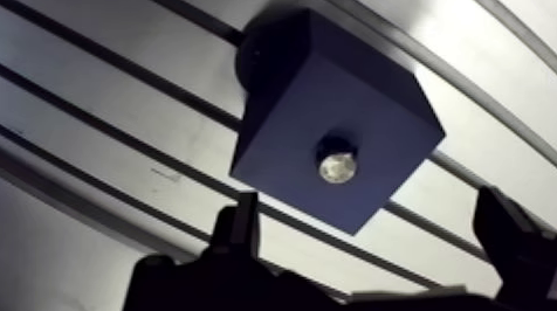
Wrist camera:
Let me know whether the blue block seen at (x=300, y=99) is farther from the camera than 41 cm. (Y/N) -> N
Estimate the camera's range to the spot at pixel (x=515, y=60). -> 24.4 cm
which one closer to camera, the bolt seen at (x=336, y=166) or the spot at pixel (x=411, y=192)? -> the bolt seen at (x=336, y=166)
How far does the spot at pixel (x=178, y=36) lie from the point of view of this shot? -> 25.0 cm
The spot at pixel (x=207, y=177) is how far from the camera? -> 31.1 cm
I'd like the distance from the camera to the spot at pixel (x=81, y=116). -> 28.5 cm
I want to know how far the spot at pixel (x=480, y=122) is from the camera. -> 26.9 cm
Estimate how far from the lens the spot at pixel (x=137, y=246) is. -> 33.2 cm
